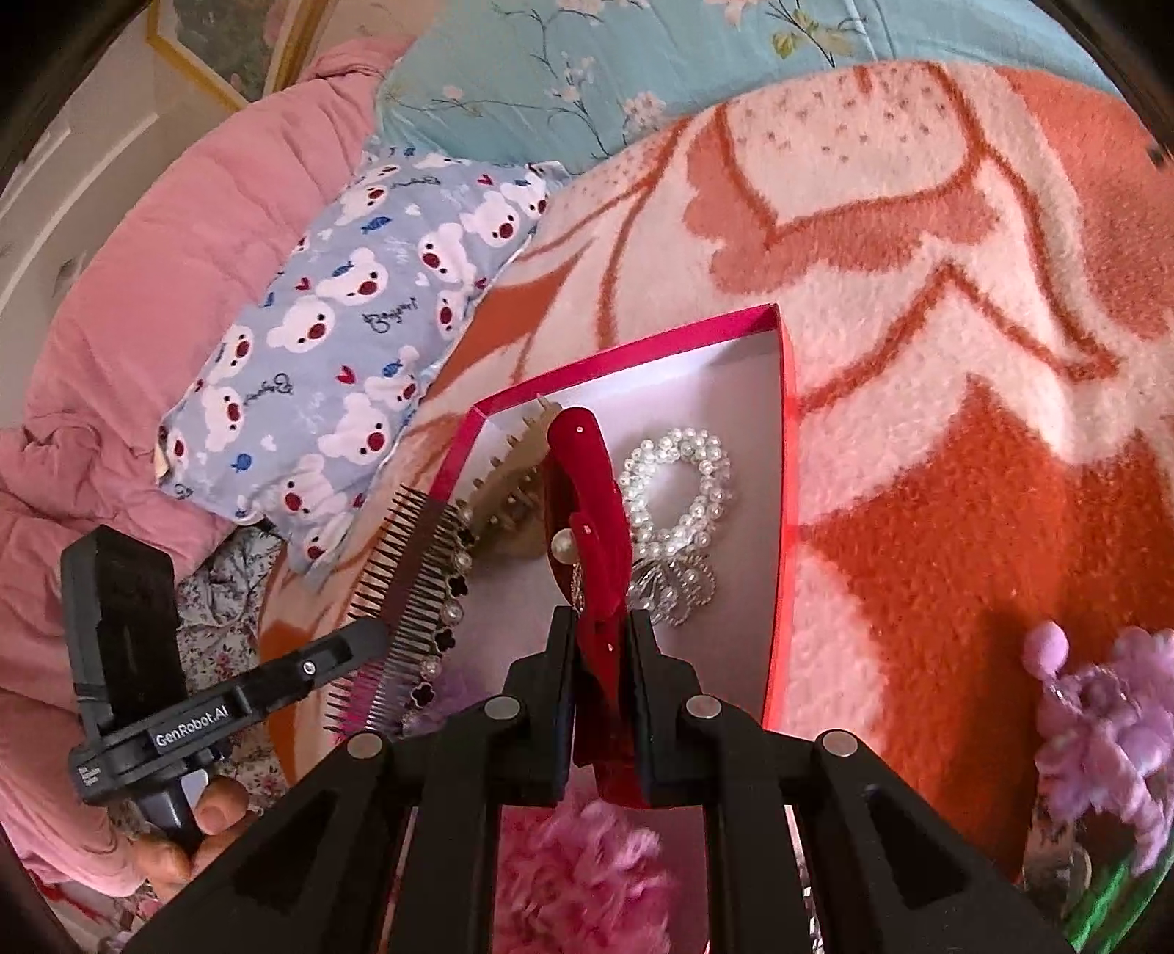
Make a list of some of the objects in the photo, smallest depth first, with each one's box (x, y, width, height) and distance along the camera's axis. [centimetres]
- pearl bracelet: [617, 428, 116, 133]; 16.7 cm
- hair comb: [326, 487, 149, 251]; 18.4 cm
- pink cardboard box: [431, 305, 367, 649]; 19.8 cm
- blue bear print pillow: [160, 139, 406, 434]; 35.7 cm

